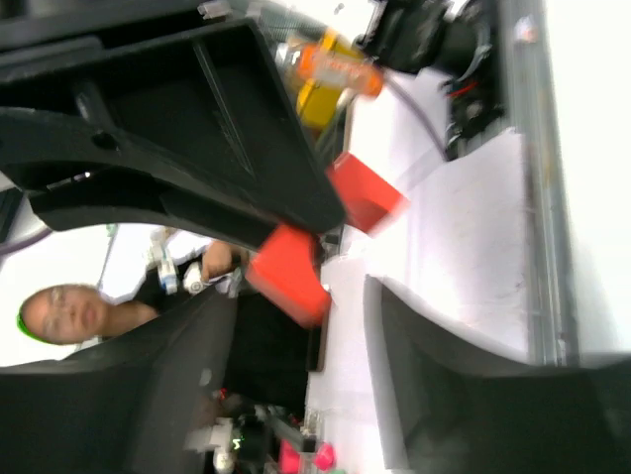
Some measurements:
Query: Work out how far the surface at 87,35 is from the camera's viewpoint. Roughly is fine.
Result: 125 millimeters
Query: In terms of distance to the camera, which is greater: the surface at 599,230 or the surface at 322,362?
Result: the surface at 322,362
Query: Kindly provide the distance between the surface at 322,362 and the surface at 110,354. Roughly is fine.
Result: 742 millimeters
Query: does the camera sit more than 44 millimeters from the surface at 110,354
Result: yes
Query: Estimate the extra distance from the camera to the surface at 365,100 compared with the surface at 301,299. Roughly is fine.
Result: 778 millimeters
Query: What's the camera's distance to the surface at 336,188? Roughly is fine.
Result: 138 millimeters
